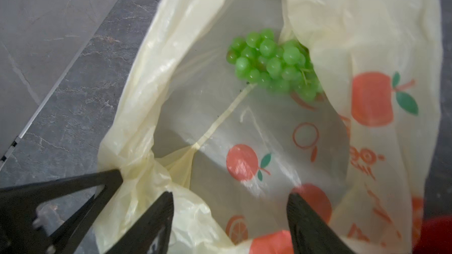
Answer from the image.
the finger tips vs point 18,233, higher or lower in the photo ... higher
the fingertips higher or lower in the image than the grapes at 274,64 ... lower
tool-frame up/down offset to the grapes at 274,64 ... 0.038 m up
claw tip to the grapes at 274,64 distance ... 0.143 m
